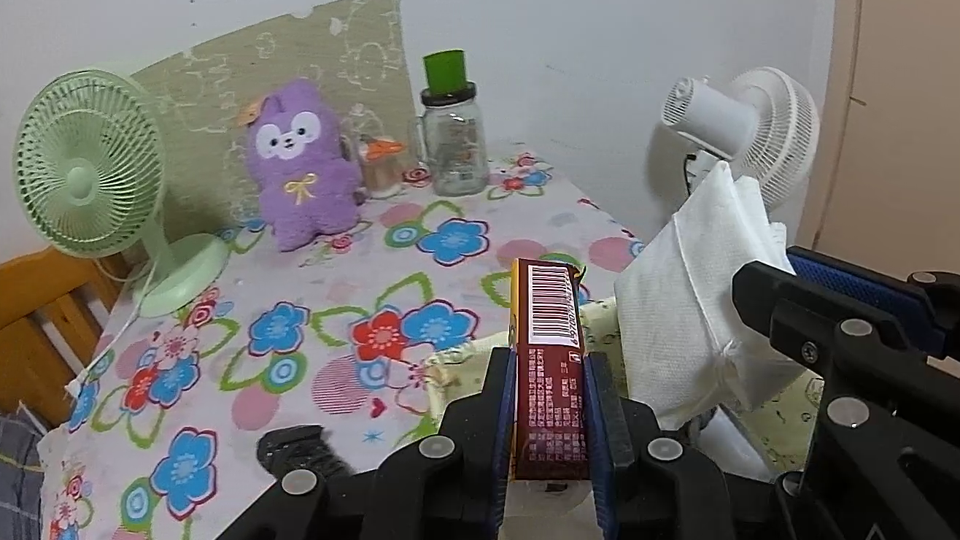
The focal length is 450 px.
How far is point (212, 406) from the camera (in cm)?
30.8
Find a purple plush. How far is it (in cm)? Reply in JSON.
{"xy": [310, 185], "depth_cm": 49.6}
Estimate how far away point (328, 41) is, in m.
0.531
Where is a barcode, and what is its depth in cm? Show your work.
Location: (548, 287)
Endpoints: (528, 307), (575, 307)
Size in the image = 575 - 528 = 47 px
Actual size ≈ 1.4 cm
Distance = focal length * actual size / size in the image = 450 * 1.4 / 47 = 13.4 cm
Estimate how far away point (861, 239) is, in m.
1.016
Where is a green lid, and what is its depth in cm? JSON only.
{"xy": [443, 66], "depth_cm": 50.3}
